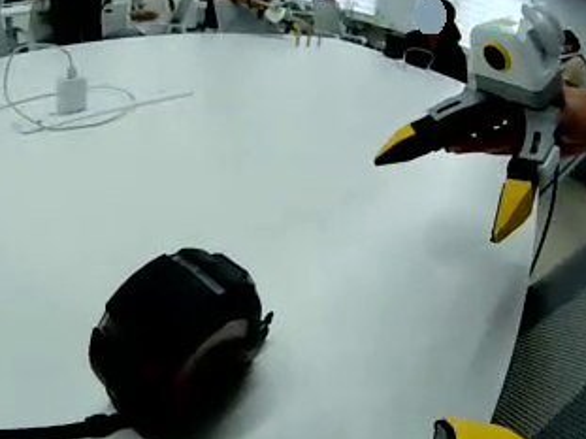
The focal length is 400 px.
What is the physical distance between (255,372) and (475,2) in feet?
19.621

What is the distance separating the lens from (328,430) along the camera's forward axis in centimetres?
20.2

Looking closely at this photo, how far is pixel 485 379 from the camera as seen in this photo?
25.5 centimetres

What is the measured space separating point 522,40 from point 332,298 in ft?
0.829

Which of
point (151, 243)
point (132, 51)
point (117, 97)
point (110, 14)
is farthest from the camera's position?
point (110, 14)

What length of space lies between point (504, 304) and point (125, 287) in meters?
0.331

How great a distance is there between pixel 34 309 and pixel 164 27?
3.323 metres

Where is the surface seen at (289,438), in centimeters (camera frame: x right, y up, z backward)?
(0.2, -11.7, -19.3)

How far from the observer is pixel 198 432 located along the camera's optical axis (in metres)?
0.183

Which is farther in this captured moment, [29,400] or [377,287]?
[377,287]

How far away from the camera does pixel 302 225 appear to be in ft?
1.209

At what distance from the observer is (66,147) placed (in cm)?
41.1

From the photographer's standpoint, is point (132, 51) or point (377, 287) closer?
point (377, 287)

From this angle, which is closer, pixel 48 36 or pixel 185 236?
pixel 185 236

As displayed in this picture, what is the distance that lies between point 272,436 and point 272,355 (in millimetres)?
57

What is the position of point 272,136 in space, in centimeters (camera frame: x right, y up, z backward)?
(-2.7, 11.4, -54.0)

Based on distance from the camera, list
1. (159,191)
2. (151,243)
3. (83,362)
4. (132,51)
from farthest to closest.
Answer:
1. (132,51)
2. (159,191)
3. (151,243)
4. (83,362)

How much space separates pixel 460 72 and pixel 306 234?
1.960 meters

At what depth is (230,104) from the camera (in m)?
0.634

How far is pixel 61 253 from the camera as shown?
0.267 m

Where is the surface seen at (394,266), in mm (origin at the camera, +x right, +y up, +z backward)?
(92, -41, -347)

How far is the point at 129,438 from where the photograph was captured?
0.169 meters

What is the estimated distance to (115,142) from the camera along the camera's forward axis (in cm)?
44.3
